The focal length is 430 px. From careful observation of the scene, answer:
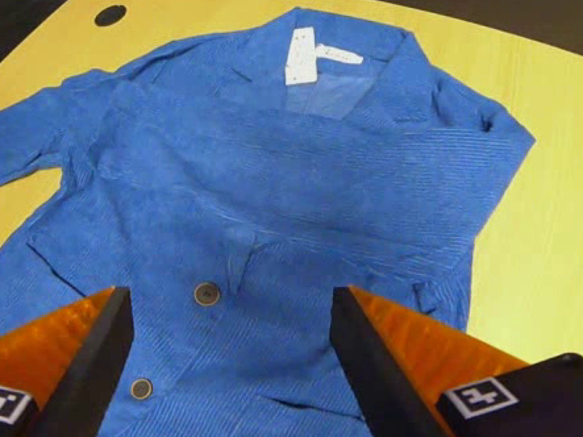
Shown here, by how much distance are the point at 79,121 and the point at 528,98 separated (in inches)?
19.91

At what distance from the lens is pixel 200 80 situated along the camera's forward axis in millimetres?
441

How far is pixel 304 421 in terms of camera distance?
28.6 cm

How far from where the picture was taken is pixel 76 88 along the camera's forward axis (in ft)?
1.489

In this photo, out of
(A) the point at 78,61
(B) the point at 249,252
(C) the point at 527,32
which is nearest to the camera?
(B) the point at 249,252

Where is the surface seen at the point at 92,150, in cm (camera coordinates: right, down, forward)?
(-21.4, -7.7, 41.4)

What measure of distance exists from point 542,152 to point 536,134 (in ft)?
0.073

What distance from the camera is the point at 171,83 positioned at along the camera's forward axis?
0.444 meters

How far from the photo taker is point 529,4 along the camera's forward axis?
1.173 ft

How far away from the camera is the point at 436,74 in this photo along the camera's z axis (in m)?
0.399

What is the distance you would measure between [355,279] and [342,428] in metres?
0.134

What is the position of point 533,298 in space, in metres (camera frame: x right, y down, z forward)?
(0.203, 0.086, 0.310)

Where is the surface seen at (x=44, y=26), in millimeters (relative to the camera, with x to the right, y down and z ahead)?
(-411, -349, 546)

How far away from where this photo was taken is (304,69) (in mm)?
432

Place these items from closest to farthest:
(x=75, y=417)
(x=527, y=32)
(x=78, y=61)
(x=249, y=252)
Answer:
(x=75, y=417)
(x=249, y=252)
(x=527, y=32)
(x=78, y=61)

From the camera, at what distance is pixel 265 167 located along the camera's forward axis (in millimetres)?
379

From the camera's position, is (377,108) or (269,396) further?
(377,108)

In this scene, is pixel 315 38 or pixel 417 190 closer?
pixel 417 190

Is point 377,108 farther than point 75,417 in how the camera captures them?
Yes

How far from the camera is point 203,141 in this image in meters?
0.400

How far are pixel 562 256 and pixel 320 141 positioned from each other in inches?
10.14

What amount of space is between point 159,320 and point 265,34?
0.373m

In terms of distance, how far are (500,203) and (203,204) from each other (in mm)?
266
